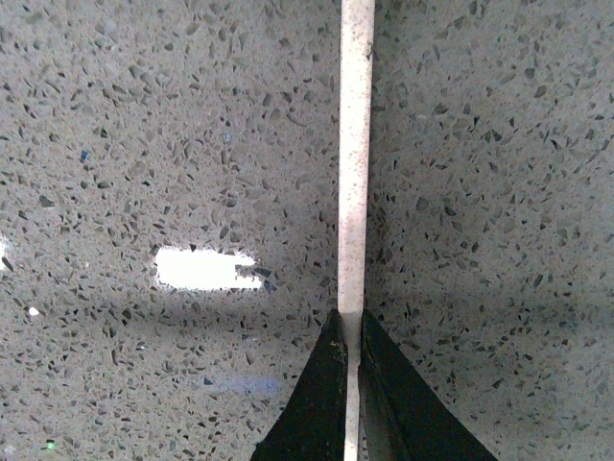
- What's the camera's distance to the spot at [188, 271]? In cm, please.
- 10 centimeters.
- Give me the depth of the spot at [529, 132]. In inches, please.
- 4 inches.
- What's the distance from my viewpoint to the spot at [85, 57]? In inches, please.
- 4 inches.
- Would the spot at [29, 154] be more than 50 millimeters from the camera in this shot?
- Yes.
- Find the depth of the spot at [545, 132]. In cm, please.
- 10 centimeters.
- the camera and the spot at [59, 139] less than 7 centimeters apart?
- No.
